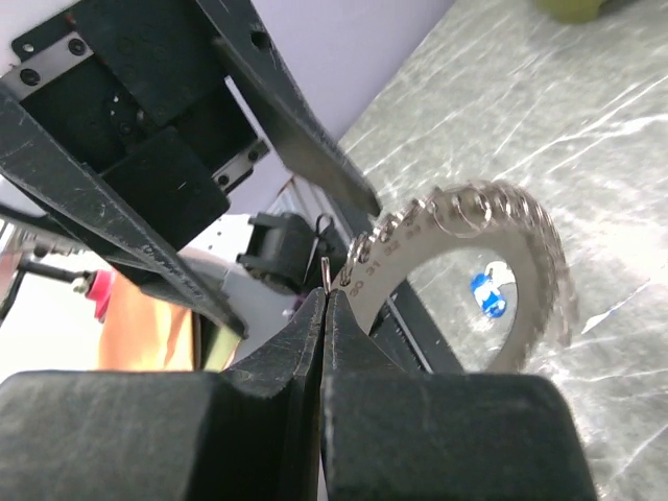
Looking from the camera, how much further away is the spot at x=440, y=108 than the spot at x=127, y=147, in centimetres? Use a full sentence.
The depth of the spot at x=440, y=108 minus the depth of the spot at x=127, y=147 comes out to 38.7cm.
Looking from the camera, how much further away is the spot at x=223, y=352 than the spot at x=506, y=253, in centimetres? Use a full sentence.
The depth of the spot at x=223, y=352 minus the depth of the spot at x=506, y=253 comes out to 54.1cm.
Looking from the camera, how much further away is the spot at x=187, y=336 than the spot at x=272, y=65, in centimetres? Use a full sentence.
The depth of the spot at x=187, y=336 minus the depth of the spot at x=272, y=65 comes out to 63.1cm.
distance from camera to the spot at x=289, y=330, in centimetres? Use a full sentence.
In camera coordinates, the spot at x=289, y=330 has a depth of 10.4cm.
